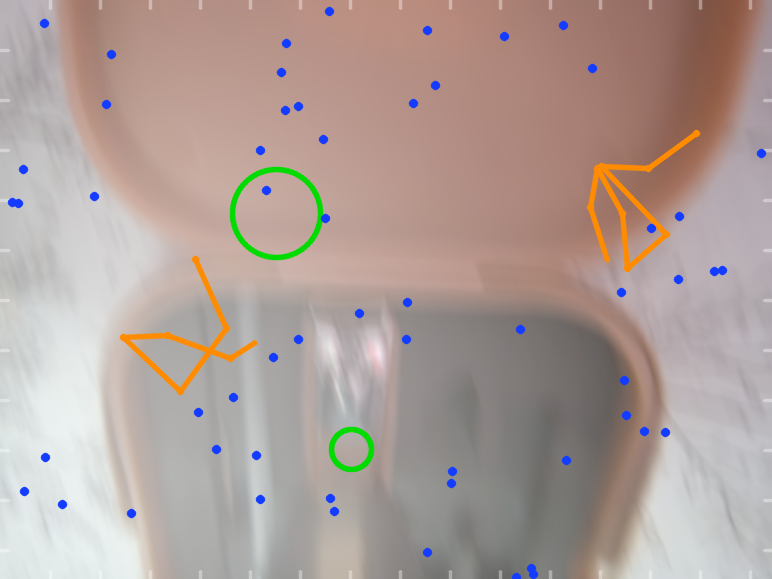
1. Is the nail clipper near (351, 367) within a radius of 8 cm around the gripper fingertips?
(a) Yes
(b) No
a
